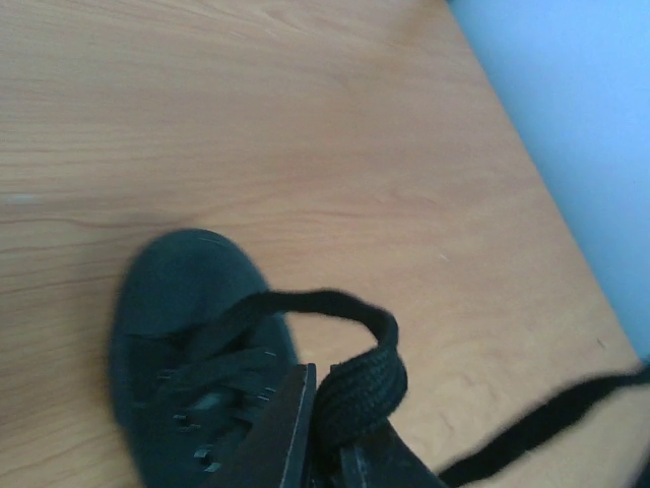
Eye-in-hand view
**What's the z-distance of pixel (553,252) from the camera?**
0.464 m.

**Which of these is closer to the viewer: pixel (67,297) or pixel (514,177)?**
Pixel (67,297).

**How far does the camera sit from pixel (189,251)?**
0.184 m.

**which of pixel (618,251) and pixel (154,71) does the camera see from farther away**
Pixel (618,251).

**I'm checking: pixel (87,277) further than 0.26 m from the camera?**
No.

